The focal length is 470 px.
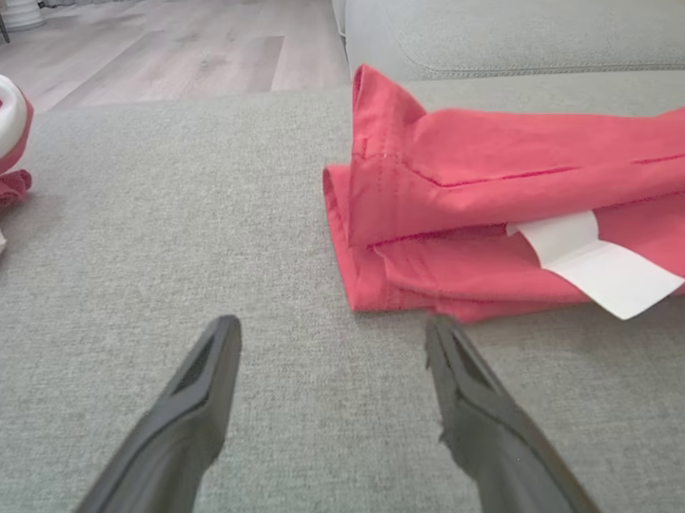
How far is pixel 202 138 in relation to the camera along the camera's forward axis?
12.13 inches

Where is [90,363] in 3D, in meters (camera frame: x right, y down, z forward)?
(-0.090, 0.038, 0.160)

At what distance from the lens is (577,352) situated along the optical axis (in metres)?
0.16

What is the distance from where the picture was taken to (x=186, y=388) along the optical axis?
0.258ft

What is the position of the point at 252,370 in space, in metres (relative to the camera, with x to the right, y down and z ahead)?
(-0.030, 0.039, 0.155)

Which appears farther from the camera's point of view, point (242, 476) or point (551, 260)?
point (551, 260)

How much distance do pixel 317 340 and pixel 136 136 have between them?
23.5 cm

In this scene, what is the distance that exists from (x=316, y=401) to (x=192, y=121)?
263 millimetres

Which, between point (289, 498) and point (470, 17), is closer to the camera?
point (289, 498)

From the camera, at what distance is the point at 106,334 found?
169mm

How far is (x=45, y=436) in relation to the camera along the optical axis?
0.456 feet

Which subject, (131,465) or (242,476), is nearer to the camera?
(131,465)

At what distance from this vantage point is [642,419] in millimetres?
138

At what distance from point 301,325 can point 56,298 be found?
10.4 cm

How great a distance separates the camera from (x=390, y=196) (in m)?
0.16

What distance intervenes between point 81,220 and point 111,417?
0.411ft

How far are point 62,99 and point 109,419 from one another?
1794 mm

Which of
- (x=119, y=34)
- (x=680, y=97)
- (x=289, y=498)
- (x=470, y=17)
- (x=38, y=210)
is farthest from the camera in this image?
(x=119, y=34)

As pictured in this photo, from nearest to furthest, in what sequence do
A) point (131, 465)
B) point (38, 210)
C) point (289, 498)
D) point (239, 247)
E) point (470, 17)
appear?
point (131, 465) → point (289, 498) → point (239, 247) → point (38, 210) → point (470, 17)

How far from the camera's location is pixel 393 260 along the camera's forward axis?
0.545 feet

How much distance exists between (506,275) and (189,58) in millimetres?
2086

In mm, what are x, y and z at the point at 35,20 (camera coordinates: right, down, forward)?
(-1777, -1374, 2689)

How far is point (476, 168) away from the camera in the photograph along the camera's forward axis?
0.18 m
